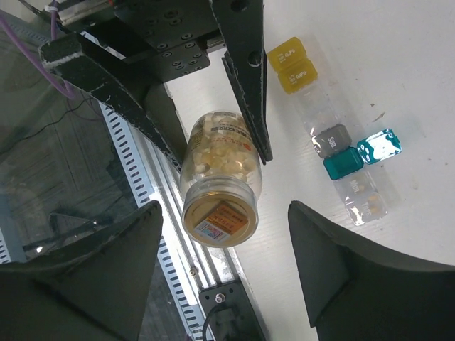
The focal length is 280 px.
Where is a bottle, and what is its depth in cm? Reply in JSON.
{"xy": [220, 177], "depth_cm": 14.2}
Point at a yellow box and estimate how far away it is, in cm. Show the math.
Position in the image: (289, 52)
Edges: (271, 63), (302, 45)
Apparent size = √((302 − 271)² + (63 − 45)²) = 36 px
Physical size ≈ 4.1 cm
Depth = focal length × physical size ÷ apparent size = 280 × 4.1 ÷ 36 = 31.9 cm
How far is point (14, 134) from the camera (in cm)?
165.4
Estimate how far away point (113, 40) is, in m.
0.146
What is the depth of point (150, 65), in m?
0.168
